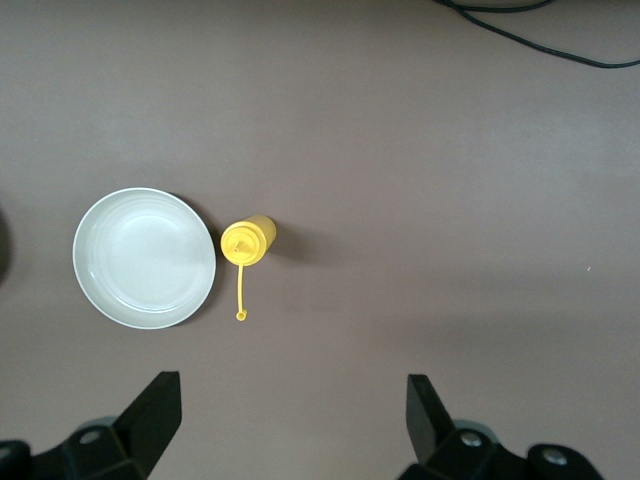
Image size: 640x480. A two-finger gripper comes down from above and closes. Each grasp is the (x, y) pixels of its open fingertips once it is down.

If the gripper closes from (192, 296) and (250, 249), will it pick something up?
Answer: No

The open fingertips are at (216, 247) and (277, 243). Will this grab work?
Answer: Yes

